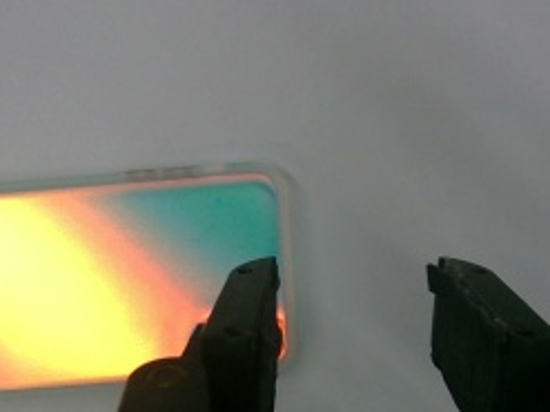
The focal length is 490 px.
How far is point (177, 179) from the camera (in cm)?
17.2
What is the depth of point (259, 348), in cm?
7.5
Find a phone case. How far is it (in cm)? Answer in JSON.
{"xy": [36, 283], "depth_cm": 17.0}
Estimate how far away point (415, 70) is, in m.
0.17
